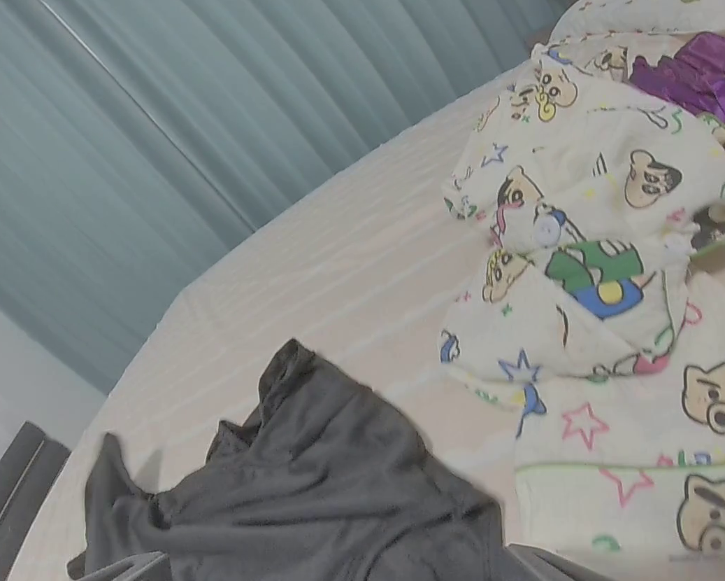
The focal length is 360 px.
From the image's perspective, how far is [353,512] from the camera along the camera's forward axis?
0.575 ft

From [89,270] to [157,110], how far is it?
916 millimetres

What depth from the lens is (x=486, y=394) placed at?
196mm

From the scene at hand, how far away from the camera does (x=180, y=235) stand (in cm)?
157.5

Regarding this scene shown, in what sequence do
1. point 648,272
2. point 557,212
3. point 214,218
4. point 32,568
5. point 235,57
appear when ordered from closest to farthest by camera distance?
point 648,272 < point 557,212 < point 32,568 < point 235,57 < point 214,218

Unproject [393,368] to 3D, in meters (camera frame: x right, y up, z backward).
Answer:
(0.025, -0.059, -0.275)

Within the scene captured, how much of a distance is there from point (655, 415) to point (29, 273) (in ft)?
8.115

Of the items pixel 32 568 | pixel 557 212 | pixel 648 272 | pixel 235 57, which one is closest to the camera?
pixel 648 272

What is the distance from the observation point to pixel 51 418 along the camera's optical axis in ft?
5.426

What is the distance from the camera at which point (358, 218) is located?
2.077 ft

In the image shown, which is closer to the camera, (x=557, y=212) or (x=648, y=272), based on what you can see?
(x=648, y=272)

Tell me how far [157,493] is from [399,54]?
150.5 cm

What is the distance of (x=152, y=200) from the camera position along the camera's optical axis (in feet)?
4.870

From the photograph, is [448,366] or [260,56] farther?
[260,56]

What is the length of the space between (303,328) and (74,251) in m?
1.826

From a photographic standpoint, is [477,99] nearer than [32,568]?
No

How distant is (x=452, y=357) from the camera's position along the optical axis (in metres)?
0.207

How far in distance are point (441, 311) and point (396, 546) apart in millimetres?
187

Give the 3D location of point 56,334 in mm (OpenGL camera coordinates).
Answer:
(-1893, -177, -1795)

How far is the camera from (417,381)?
249mm

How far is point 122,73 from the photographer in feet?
3.974

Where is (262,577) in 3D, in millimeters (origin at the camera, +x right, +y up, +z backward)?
(-58, -168, -166)

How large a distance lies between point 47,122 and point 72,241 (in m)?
0.598
